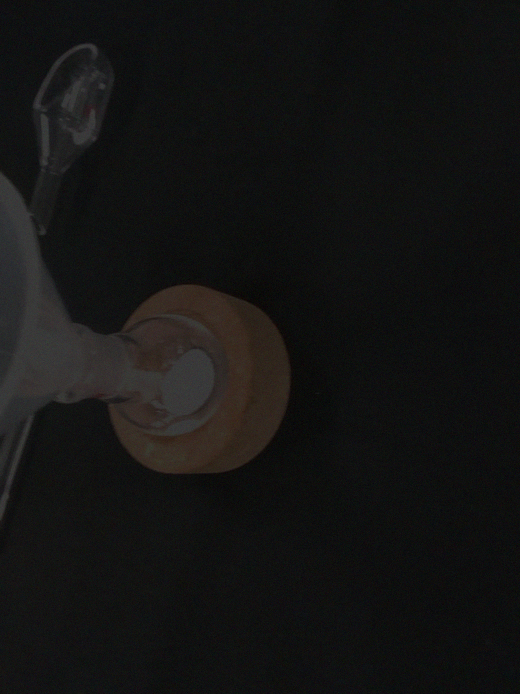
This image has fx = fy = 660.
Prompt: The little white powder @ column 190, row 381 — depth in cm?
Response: ~26.2 cm

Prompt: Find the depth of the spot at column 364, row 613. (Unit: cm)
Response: ~24.3 cm

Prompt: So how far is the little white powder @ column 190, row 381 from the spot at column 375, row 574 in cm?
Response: ~10.0 cm

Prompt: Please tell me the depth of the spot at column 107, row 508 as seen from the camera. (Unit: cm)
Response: ~32.0 cm

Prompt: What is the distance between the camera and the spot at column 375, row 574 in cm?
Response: ~24.3 cm

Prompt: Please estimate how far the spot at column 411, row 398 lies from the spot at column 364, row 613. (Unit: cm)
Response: ~8.0 cm

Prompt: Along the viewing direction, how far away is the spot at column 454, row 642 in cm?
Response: ~22.5 cm

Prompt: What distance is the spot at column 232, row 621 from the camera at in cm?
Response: ~27.2 cm

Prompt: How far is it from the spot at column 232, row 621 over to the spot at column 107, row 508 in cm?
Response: ~8.5 cm

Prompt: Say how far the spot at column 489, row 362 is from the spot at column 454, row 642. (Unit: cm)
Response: ~9.5 cm

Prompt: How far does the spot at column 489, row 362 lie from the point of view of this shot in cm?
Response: ~23.4 cm

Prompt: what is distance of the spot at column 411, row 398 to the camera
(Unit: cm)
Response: ~24.7 cm

